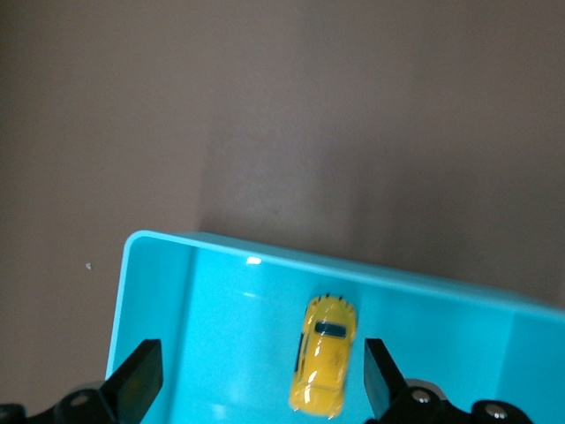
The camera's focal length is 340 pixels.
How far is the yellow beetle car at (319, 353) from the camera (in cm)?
25.5
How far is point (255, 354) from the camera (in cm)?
30.3
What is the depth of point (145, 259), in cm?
22.7
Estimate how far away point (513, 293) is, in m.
0.282
